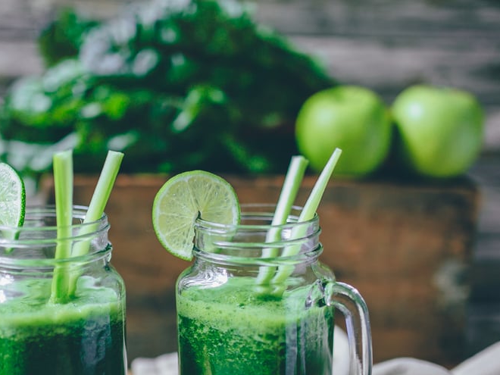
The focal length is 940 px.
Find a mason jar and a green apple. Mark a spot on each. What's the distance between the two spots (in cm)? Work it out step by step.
Mason jar: pixel (40, 341), depth ~ 47.6 cm
Green apple: pixel (345, 129), depth ~ 72.3 cm
Gap in the image plane ~ 23.3 cm
Depth gap = 72.3 - 47.6 = 24.7 cm
Total distance = sqrt(gap in the image plane**2 + depth gap**2) = sqrt(23.3**2 + 24.7**2) = 34.0 cm
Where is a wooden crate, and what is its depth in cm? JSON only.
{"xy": [357, 251], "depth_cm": 74.8}
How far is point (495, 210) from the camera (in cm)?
102.2
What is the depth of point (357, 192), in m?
0.736
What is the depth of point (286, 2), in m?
0.974
